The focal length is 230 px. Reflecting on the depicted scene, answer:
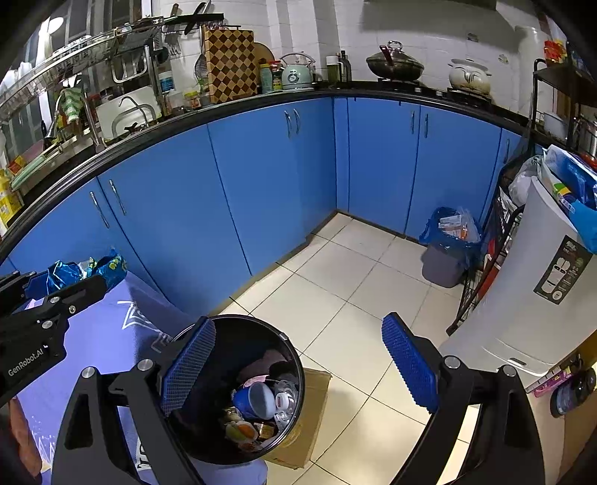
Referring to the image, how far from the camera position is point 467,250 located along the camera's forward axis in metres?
0.733

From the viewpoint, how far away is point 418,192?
3.218 ft

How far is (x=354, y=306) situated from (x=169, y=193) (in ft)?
2.664

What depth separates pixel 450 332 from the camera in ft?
2.393

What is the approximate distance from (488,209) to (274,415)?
1.102 meters

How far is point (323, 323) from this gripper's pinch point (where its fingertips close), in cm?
79.5

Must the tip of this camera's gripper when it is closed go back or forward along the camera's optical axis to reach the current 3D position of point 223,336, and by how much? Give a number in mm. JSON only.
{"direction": "forward", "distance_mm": 218}

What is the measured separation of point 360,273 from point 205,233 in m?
0.714

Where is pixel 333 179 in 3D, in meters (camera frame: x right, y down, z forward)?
(0.200, -0.426, 1.256)

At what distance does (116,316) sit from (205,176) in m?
0.545

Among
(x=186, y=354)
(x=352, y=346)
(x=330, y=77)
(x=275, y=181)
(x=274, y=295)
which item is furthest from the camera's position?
(x=330, y=77)

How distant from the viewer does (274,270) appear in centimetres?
113.3

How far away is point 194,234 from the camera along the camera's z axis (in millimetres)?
723

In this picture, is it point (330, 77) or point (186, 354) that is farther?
point (330, 77)

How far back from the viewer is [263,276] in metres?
1.110

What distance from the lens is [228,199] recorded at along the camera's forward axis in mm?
779

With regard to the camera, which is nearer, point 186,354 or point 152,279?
point 186,354

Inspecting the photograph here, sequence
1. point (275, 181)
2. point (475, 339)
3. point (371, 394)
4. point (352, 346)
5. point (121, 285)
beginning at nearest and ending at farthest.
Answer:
point (121, 285) → point (475, 339) → point (371, 394) → point (352, 346) → point (275, 181)

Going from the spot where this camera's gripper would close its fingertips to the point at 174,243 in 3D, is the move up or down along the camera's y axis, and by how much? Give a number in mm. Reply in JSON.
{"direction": "up", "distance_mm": 69}

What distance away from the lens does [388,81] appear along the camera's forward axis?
0.920m

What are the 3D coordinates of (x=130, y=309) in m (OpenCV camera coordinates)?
(-0.238, 0.079, 0.255)

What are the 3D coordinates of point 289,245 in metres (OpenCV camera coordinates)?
(-0.044, -0.042, 1.155)

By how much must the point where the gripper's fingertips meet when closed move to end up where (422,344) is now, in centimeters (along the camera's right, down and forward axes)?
(4.9, 0.0, -5.2)

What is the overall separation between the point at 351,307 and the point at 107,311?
2.815 ft

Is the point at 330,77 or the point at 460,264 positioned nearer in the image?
the point at 460,264

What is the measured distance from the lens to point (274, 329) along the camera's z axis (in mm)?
296

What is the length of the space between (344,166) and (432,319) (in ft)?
2.961
